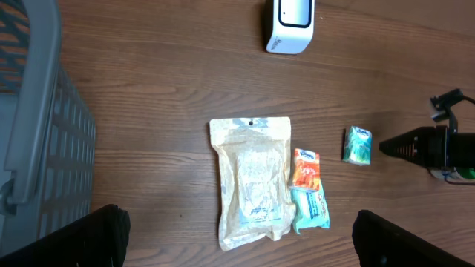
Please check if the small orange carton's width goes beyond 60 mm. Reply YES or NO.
NO
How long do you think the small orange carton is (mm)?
72 mm
